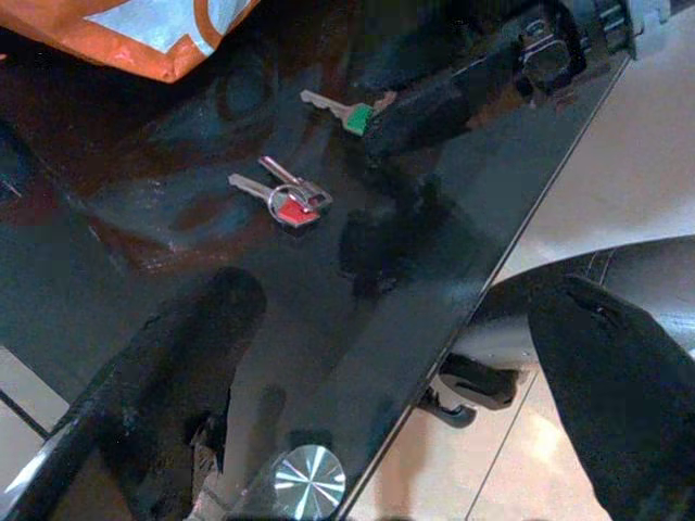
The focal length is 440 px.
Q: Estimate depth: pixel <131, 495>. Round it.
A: 6 centimetres.
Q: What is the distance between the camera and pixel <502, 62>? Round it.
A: 15 centimetres.
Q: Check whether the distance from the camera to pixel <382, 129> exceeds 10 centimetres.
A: Yes.
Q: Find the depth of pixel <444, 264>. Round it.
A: 21 centimetres.
